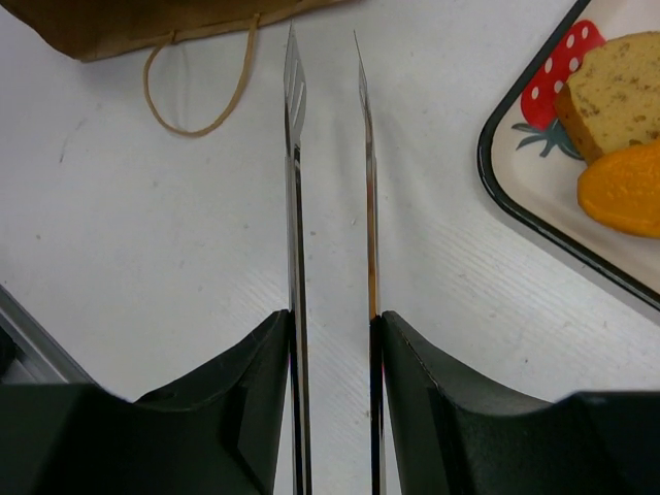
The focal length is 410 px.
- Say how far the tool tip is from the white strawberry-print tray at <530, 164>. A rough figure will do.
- About 17 centimeters.
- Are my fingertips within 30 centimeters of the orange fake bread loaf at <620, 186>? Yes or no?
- Yes.
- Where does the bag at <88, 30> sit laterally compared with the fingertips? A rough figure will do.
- 20 centimeters to the left.
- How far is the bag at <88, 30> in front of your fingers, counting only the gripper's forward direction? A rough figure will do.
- About 26 centimeters.
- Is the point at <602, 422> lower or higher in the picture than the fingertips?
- Lower.
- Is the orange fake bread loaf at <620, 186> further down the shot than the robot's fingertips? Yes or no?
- No.
